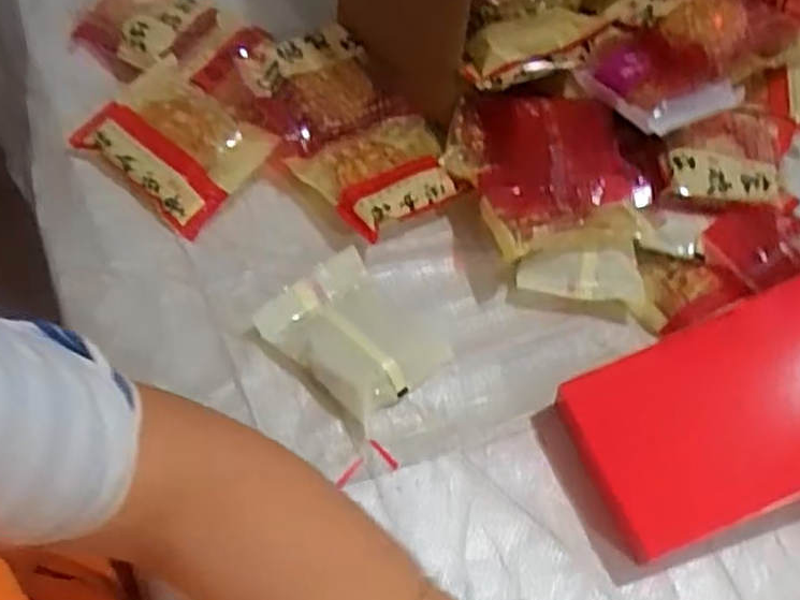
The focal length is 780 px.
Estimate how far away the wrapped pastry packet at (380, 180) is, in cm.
63.1
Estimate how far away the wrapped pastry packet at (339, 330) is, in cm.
56.9
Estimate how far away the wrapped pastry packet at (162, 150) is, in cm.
62.1
